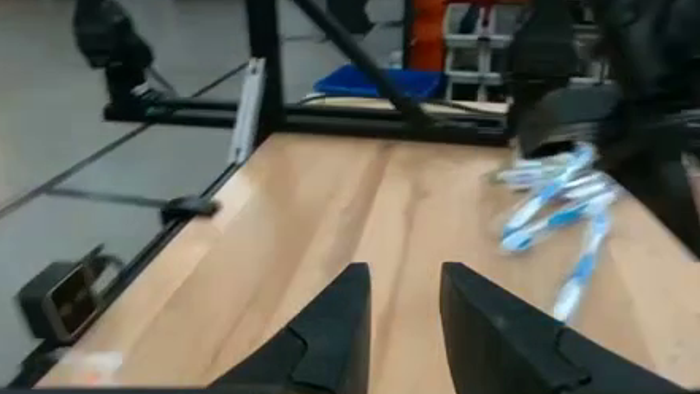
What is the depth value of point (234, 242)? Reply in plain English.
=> I'd say 19.9 inches.
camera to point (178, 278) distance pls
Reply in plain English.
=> Somewhere near 18.0 inches.
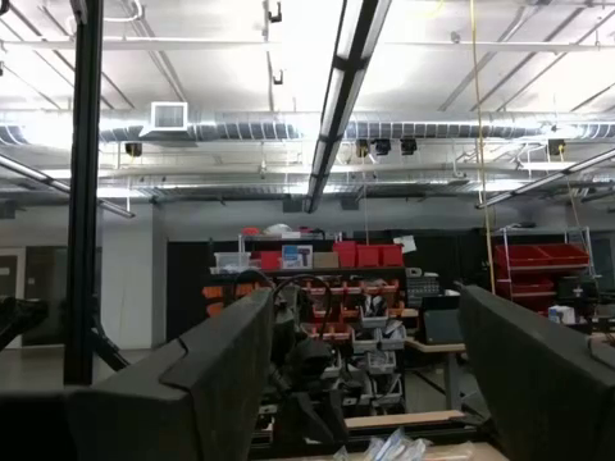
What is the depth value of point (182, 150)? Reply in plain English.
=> I'd say 171.5 inches.
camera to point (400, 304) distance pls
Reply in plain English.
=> Somewhere near 95.7 inches.
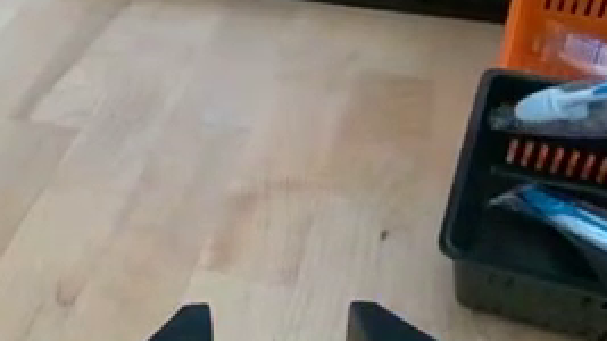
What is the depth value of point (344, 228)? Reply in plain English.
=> I'd say 14.1 inches.
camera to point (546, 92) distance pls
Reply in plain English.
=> Somewhere near 12.9 inches.
